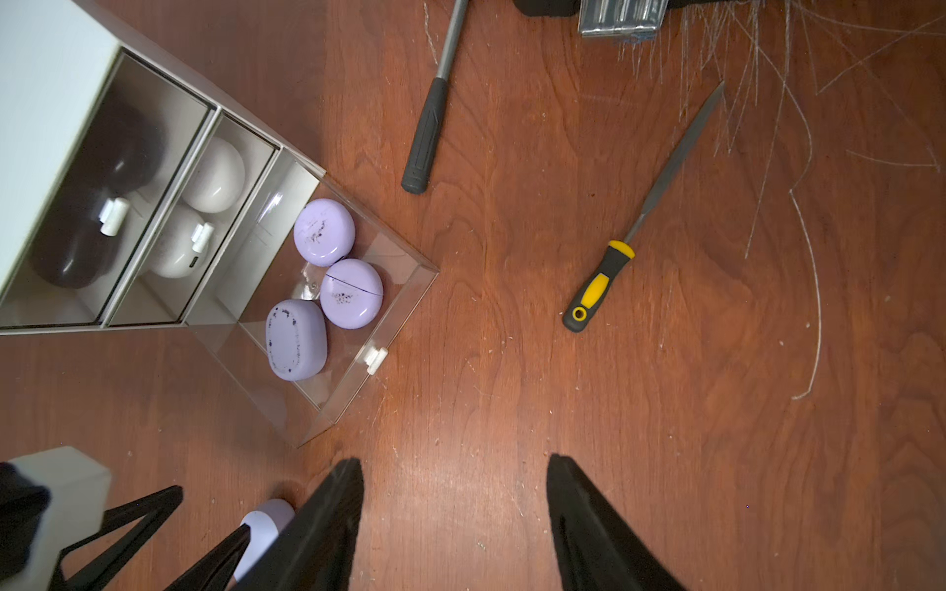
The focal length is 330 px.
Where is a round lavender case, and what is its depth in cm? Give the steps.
Location: (323, 232)
Opposite edges: (298, 250), (349, 213)
Size in the image = √((349 - 298)² + (250 - 213)²) = 63 px
Physical size ≈ 4.8 cm
Depth = focal length × physical size / size in the image = 330 × 4.8 / 63 = 25.1 cm
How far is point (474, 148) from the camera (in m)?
0.250
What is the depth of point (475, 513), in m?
0.236
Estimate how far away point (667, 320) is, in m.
0.211
